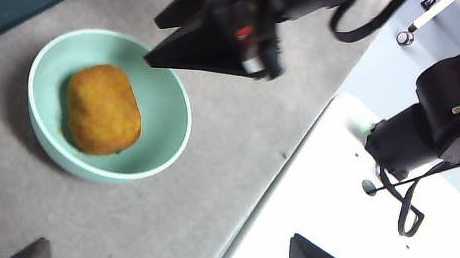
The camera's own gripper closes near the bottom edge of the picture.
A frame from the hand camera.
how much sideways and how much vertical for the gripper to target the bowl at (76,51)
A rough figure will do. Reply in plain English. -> 0.07 m to the left and 0.01 m up, then it's aligned.
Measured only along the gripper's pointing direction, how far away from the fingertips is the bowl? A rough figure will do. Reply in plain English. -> Estimated 0.24 m.
